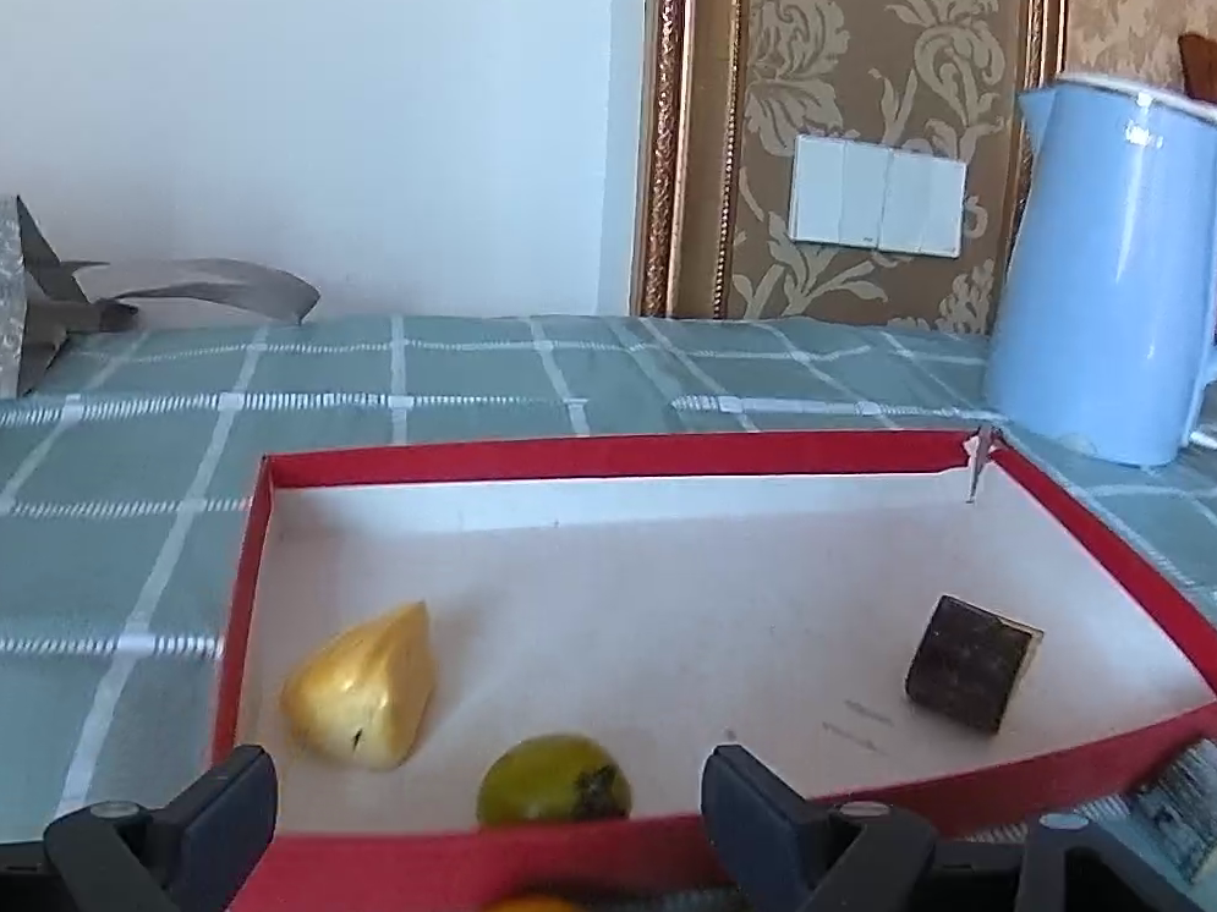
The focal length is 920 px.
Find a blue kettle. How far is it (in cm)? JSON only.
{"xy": [1127, 268], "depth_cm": 43.6}
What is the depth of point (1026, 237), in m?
0.492
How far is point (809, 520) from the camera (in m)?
0.367
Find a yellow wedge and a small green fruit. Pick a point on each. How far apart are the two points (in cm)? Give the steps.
Yellow wedge: at (362, 690), depth ≈ 23.0 cm
Small green fruit: at (552, 781), depth ≈ 19.9 cm
Offset in the image plane ≈ 4.9 cm
Depth offset = 23.0 - 19.9 = 3.1 cm
Distance = √(offset in the image plane² + depth offset²) = √(4.9² + 3.1²) = 5.8 cm
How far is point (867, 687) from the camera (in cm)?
27.6
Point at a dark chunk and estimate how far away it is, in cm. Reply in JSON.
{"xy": [974, 665], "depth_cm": 24.6}
